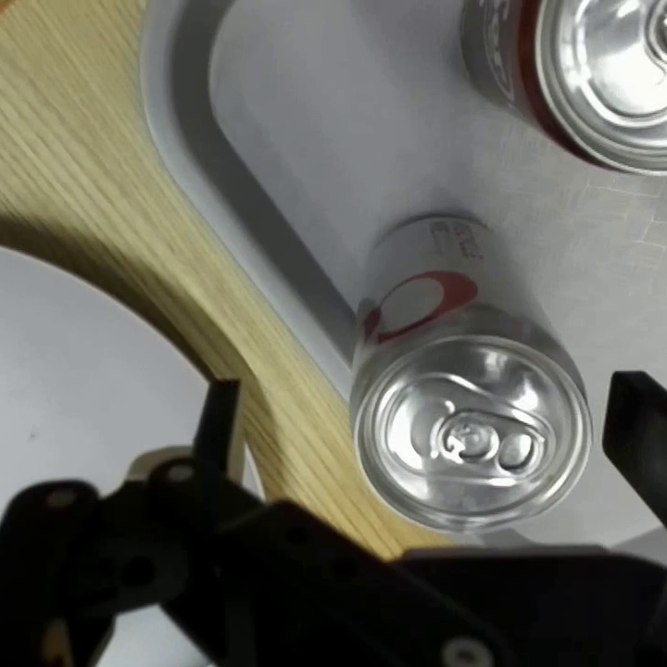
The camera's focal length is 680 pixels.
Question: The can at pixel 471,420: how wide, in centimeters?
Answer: 5.0 cm

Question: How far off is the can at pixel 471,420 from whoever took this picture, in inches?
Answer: 6.1 in

